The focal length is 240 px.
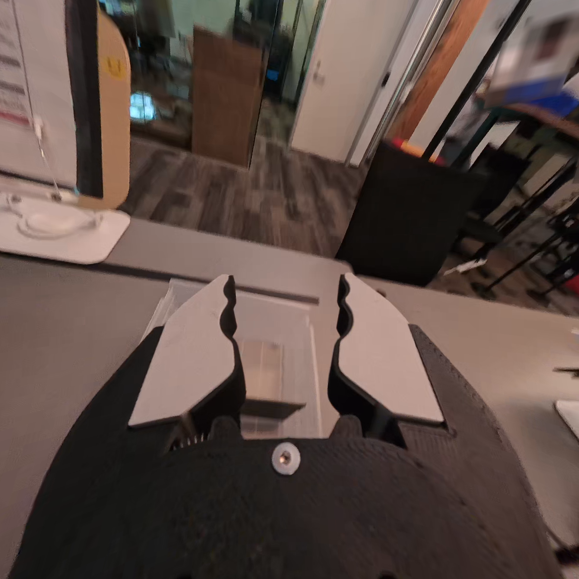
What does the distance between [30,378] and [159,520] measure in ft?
1.32

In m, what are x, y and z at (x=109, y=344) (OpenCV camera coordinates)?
(-0.264, 0.081, 0.357)

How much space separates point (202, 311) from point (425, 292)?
820 millimetres

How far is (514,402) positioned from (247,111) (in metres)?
2.71

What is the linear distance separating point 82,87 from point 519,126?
91.12 inches

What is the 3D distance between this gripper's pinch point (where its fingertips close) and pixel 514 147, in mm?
3158

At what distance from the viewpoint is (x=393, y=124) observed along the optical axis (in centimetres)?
240.7

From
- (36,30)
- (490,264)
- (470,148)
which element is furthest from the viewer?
(490,264)

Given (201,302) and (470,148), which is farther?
(470,148)

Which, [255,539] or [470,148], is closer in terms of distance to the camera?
[255,539]

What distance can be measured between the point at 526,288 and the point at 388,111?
318.6 centimetres

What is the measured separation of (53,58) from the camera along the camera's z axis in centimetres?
28.1

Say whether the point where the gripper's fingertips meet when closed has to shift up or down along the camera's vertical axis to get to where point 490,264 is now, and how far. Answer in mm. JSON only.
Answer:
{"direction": "up", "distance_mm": 296}

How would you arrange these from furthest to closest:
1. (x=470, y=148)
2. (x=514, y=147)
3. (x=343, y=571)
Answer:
(x=514, y=147) → (x=470, y=148) → (x=343, y=571)

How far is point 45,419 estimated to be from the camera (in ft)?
0.92

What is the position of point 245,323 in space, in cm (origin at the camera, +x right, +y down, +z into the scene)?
(-7.4, 5.8, 41.1)

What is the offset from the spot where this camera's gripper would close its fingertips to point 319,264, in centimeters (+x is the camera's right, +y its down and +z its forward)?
(8.2, -6.0, 50.8)

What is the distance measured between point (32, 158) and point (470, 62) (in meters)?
5.33

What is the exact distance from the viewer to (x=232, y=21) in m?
4.53

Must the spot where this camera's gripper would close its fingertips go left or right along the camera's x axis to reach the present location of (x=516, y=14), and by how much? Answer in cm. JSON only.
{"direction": "right", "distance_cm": 100.8}

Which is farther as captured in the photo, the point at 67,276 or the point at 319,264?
the point at 319,264

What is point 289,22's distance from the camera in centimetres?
398.8

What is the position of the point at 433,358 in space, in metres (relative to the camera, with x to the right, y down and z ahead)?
(0.046, 0.022, 0.077)

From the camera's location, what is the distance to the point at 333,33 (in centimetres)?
282.6

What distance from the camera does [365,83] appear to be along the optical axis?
3.19 meters

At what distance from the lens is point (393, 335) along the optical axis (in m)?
0.09

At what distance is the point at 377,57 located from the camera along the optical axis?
3.02 meters
